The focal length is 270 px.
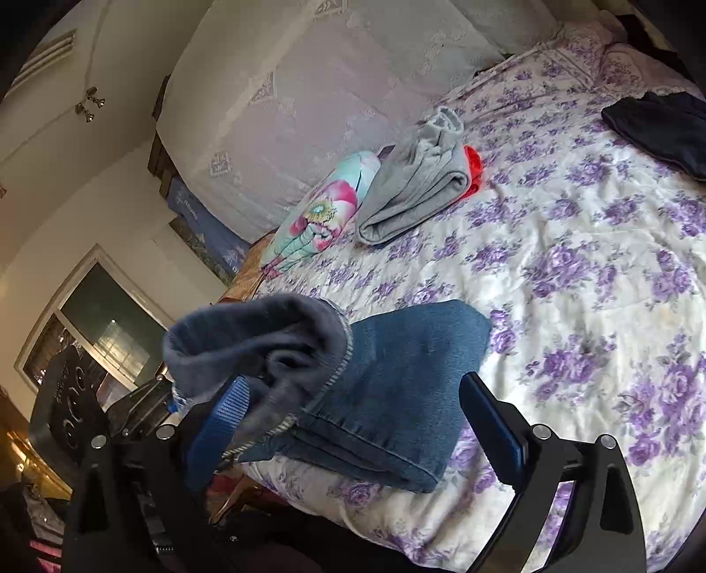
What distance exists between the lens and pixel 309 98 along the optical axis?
776 millimetres

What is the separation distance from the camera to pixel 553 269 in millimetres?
189

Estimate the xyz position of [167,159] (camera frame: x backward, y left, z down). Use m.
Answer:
(-1.423, 1.369, -1.022)

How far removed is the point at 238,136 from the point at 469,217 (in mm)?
1094

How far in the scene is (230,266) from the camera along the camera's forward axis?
70.01 inches

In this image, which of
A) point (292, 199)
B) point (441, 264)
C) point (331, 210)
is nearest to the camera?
point (441, 264)

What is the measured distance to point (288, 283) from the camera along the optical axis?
751mm

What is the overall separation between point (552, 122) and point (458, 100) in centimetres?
33.1

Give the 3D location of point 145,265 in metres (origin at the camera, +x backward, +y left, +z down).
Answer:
(-1.562, 1.552, -0.260)

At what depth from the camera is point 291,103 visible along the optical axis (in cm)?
80.6

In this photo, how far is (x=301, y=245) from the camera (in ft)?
2.589

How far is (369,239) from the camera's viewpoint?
482 millimetres

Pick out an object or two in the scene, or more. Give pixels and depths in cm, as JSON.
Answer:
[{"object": "bed", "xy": [574, 265], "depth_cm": 17.3}]

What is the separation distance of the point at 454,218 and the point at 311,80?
80.6cm

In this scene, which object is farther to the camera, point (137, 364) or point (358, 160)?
point (137, 364)

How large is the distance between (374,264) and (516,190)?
0.887 feet

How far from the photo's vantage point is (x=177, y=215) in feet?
5.752

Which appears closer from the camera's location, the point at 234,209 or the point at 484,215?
the point at 484,215
